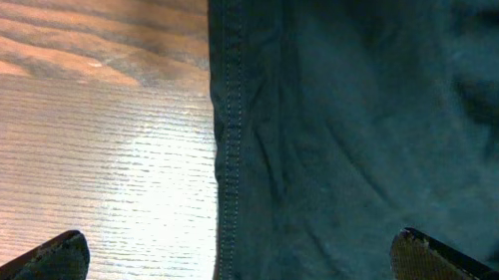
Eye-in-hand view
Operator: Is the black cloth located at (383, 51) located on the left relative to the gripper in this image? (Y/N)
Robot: N
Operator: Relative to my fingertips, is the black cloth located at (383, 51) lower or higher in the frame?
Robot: In the frame, the black cloth located at (383, 51) appears higher than the fingertips.
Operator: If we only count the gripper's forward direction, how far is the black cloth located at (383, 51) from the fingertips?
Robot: It's 0.120 meters.
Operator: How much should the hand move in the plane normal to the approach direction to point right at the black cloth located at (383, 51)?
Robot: You'd move 0.084 meters to the right and 0.032 meters up.
